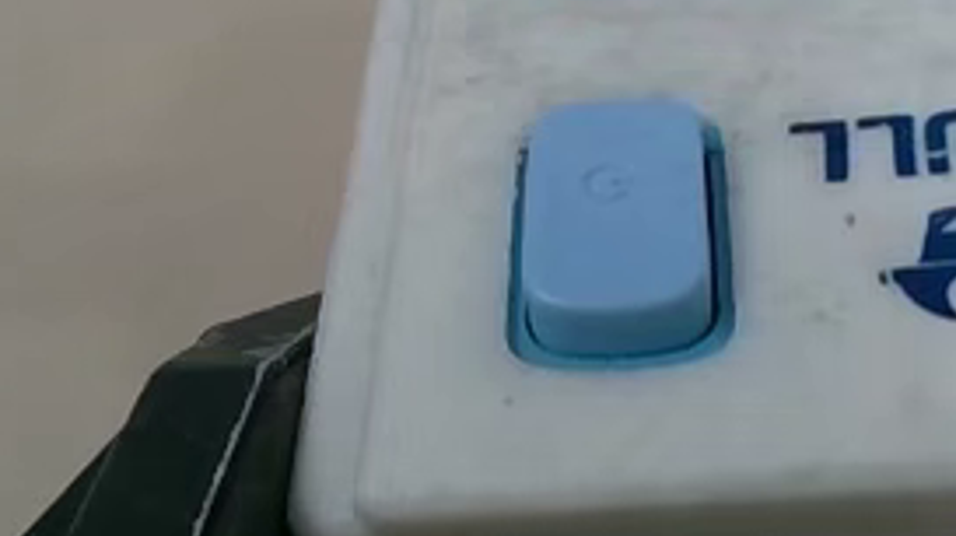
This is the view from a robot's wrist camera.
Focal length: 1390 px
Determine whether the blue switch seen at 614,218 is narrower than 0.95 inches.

Yes.

